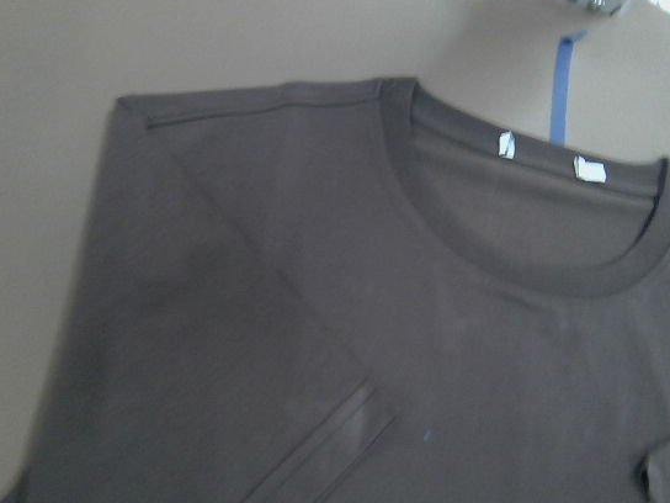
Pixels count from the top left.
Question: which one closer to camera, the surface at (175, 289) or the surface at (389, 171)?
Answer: the surface at (175, 289)

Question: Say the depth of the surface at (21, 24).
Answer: 0.298 m

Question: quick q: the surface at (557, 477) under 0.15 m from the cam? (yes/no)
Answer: no

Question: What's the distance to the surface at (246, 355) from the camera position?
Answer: 0.274 m

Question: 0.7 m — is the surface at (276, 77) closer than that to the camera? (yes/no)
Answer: yes

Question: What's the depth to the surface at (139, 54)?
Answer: 0.308 m

